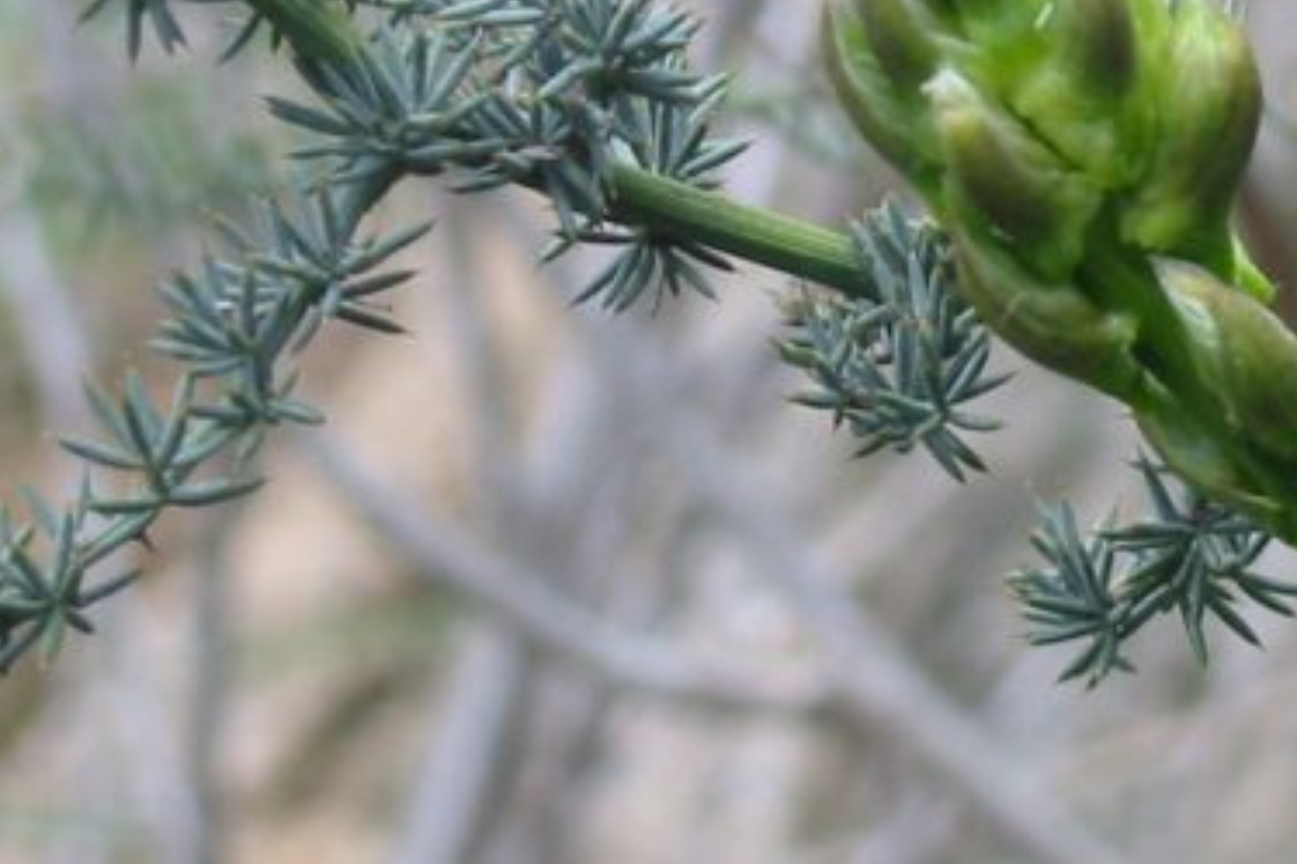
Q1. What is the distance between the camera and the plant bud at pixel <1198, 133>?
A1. around 229 millimetres

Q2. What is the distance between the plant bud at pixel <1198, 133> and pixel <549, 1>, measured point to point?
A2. around 36 millimetres

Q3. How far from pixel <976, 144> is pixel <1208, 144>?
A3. around 13 millimetres

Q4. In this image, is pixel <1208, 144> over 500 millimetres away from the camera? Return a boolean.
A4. false

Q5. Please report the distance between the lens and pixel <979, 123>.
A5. around 224 millimetres

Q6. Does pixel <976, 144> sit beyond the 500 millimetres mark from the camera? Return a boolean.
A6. false

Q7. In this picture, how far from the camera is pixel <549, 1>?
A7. around 240 millimetres

